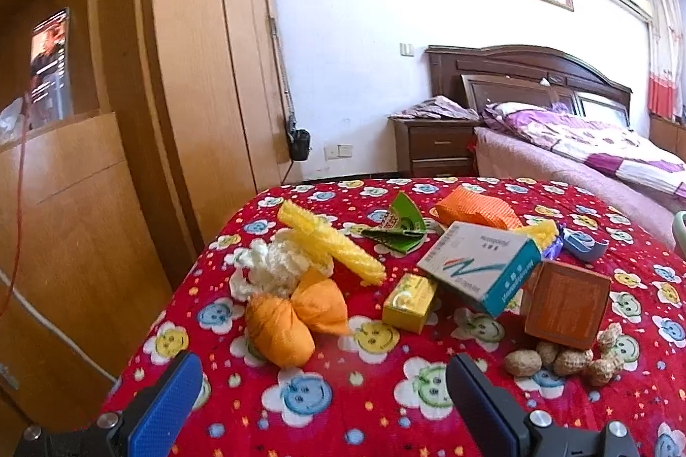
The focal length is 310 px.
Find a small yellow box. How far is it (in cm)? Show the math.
Pixel: (409, 303)
Endpoints: (388, 295), (430, 309)
Size in the image = √((430 − 388)² + (309 − 295)²) = 44 px
Actual size ≈ 2.9 cm
Distance from the camera = focal length × actual size ÷ size in the image = 310 × 2.9 ÷ 44 = 20.4 cm
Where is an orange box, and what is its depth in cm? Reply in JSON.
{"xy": [565, 304], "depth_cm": 13.5}
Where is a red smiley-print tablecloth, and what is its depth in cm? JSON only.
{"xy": [329, 439], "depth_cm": 13.7}
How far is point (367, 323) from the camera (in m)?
0.204
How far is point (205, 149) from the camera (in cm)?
51.8
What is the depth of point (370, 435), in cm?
13.7
